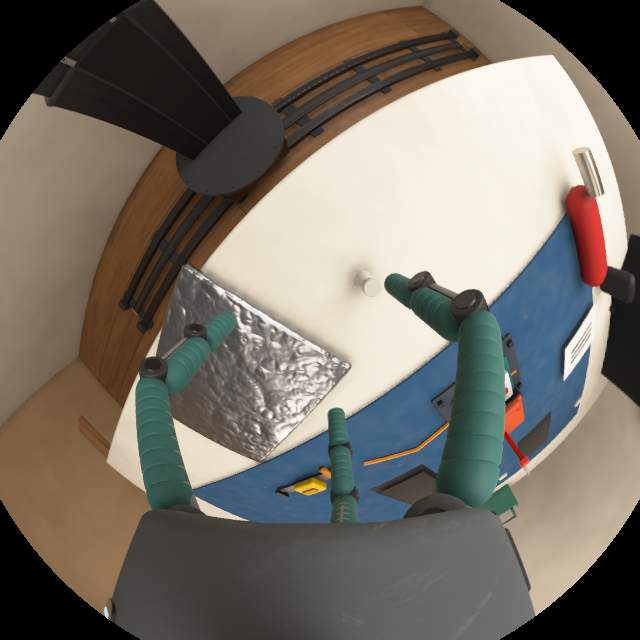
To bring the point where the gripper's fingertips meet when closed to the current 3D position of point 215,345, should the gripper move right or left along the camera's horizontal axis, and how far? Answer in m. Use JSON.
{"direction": "left", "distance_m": 0.062}

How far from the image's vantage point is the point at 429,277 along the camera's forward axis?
0.330ft

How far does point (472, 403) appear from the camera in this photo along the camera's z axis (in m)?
0.04

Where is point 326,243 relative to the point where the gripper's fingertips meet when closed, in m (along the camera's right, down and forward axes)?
(0.008, -0.106, 0.074)

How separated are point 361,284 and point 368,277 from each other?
0.034ft

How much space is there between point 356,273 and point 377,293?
0.168ft

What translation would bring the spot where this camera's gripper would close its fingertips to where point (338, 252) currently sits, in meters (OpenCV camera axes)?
(0.022, -0.097, 0.078)

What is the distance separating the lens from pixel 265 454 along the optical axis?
0.36 metres

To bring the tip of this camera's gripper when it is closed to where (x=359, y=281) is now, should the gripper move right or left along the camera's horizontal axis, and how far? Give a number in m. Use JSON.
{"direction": "right", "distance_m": 0.043}

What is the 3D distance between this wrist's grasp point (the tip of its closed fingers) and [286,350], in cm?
11.6

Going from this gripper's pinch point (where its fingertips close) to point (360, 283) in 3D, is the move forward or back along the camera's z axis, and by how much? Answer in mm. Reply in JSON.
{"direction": "forward", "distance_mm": 60}

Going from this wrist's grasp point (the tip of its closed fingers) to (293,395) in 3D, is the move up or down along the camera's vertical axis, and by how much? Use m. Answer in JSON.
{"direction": "down", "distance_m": 0.087}

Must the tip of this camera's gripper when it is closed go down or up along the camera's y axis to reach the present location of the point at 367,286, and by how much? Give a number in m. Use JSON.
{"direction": "up", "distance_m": 0.051}

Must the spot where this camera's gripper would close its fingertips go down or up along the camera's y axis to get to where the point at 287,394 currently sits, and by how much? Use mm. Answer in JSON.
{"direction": "down", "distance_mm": 86}

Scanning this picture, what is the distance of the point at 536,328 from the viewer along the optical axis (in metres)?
0.27

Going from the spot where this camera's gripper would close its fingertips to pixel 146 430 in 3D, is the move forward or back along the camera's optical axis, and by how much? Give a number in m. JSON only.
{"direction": "back", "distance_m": 0.114}

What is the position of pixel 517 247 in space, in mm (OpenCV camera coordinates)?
(305, -112, 231)

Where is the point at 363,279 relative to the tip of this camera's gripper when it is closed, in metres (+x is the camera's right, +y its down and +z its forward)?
(0.045, -0.061, 0.054)

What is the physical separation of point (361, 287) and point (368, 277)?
0.62 inches

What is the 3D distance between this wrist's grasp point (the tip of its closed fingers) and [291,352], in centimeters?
11.6
